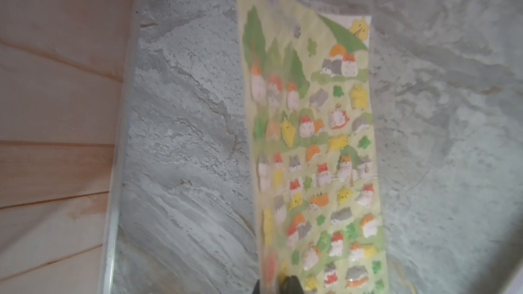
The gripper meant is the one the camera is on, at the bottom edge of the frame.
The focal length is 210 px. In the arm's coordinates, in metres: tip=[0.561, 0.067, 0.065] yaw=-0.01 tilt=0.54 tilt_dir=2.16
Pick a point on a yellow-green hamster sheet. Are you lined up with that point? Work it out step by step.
Yellow-green hamster sheet: pixel (334, 168)
Where the gripper would land: (277, 287)
Offset right in the picture: about 0.022 m
Offset up in the picture: about 0.048 m
Picture right, in the arm's axes = (cos(yaw), sin(yaw)) = (cos(-0.01), sin(-0.01)) = (1.000, -0.010)
Picture up, in the arm's axes = (-sin(yaw), cos(yaw)) = (0.010, 1.000)
Move = offset right * picture right + offset up * picture up = 0.022 * (1.000, -0.010) + 0.048 * (0.010, 1.000) = (0.022, 0.048) m
Target = tip + move = (0.561, 0.067) + (0.022, 0.048) = (0.583, 0.115) m
Distance to move = sqrt(0.022^2 + 0.048^2) = 0.053 m
Lined up (within 0.02 m)? 0.053 >= 0.02, so no
